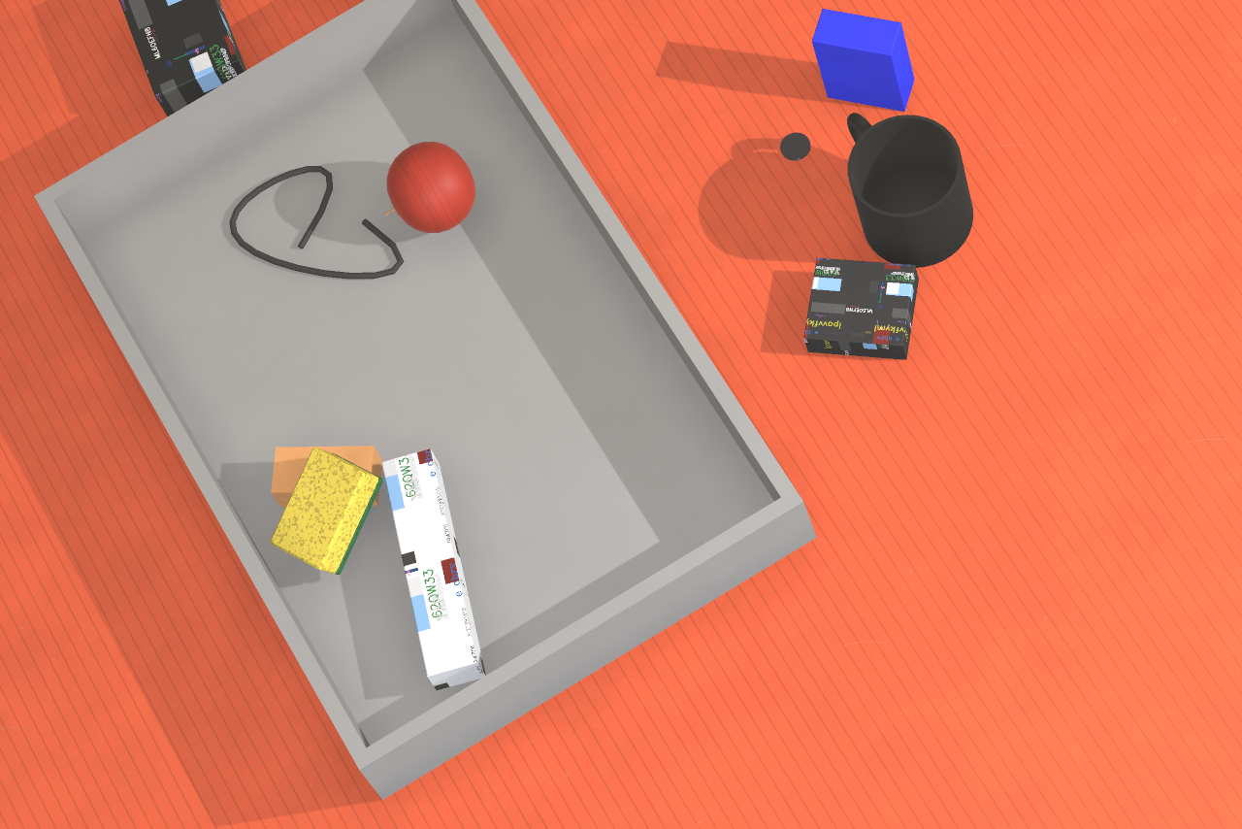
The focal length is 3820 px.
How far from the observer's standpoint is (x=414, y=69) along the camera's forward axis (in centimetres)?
326.4

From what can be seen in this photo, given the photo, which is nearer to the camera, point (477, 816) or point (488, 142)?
point (477, 816)

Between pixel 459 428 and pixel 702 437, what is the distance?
20.3cm

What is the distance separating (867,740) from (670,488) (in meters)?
0.268

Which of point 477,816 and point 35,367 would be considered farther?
point 35,367

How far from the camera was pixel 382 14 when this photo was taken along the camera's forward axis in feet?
10.572

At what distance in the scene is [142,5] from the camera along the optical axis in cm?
328.8

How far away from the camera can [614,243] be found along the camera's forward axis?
308.6cm

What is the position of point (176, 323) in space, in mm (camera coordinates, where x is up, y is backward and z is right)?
(76, -3208, -373)

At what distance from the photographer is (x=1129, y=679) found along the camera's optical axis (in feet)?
9.621

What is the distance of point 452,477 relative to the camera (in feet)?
10.182

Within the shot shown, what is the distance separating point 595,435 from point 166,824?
463mm

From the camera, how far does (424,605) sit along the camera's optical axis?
3024 mm

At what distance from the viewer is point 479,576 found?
3.064 meters

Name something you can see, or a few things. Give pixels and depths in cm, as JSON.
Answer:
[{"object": "sponge", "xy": [326, 511], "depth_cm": 305.4}, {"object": "mug", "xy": [909, 188], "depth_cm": 313.1}]

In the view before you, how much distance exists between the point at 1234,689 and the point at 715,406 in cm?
47.1

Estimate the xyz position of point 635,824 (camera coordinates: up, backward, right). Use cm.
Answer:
(-31.7, -295.9, 1.1)
